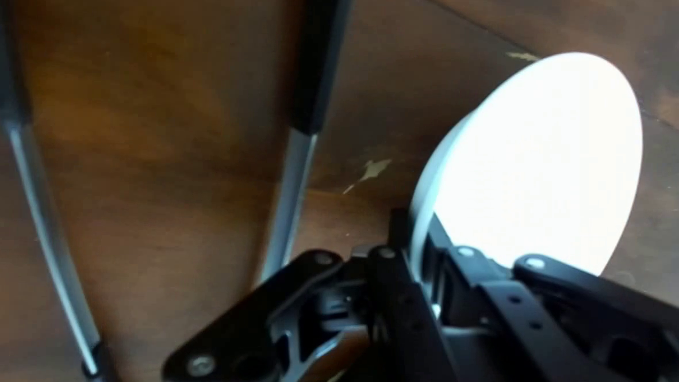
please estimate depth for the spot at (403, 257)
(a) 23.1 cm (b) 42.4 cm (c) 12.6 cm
c
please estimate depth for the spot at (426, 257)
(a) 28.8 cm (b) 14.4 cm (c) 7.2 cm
b
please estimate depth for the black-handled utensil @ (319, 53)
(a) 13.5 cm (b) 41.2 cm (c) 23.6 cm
a
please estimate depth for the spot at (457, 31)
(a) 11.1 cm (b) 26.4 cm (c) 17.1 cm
c
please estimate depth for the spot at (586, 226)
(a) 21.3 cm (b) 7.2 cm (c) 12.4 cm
a
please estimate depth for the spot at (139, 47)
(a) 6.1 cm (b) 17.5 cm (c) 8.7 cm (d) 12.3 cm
d
